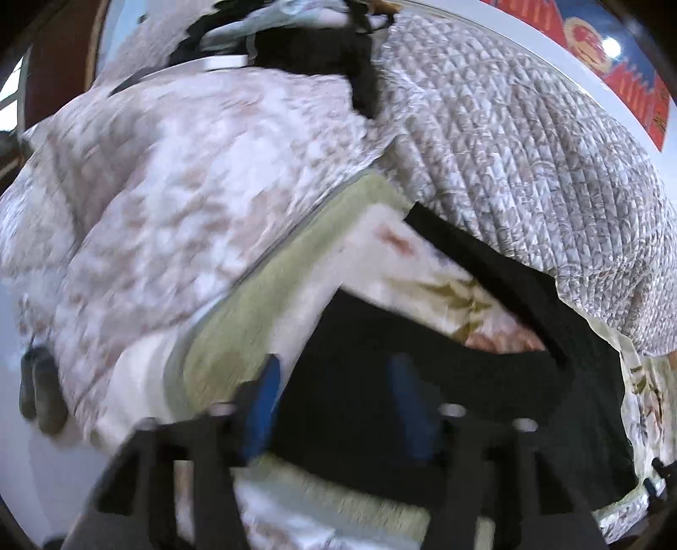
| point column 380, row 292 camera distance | 0.252 meters |
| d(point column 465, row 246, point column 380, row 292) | 0.214 meters |
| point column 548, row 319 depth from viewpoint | 0.302 meters |
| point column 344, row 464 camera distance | 0.136 meters |
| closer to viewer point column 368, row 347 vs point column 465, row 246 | Point column 368, row 347 |
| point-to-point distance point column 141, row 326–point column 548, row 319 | 0.505 meters |
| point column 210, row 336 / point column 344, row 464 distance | 0.124 meters |
